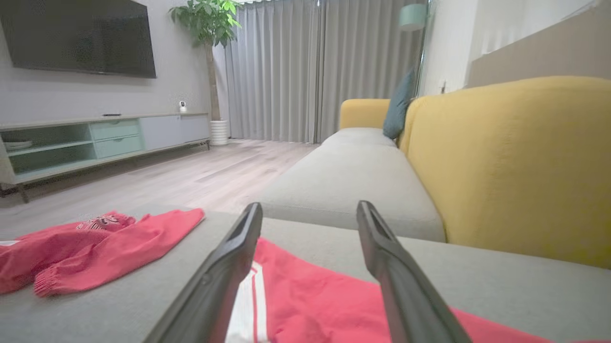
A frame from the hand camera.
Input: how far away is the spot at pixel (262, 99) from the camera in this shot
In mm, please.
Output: 3870
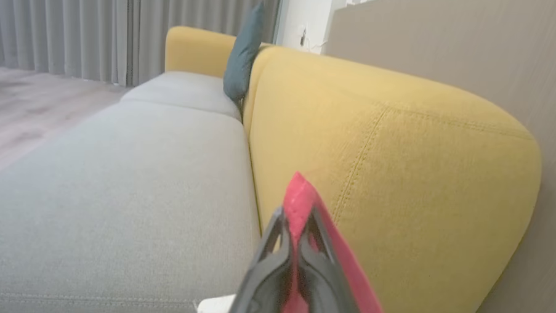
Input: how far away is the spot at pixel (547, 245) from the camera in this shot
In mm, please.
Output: 379
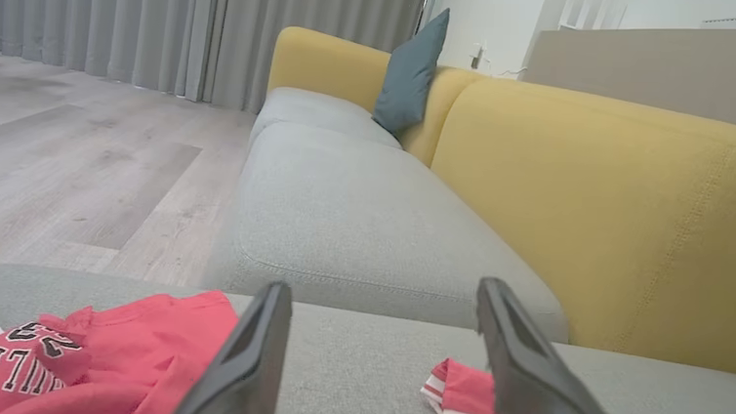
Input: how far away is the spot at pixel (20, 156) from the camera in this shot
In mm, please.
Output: 1641
